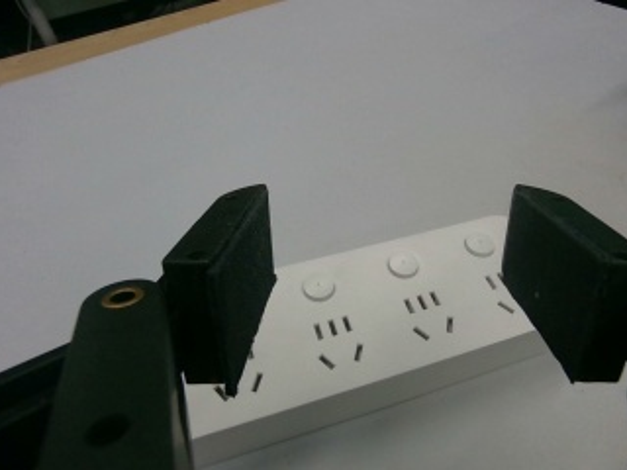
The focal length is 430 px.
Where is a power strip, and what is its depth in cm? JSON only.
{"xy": [392, 318], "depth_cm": 18.5}
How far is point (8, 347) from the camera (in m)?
0.204
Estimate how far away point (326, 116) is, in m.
0.348
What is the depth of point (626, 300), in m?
0.076
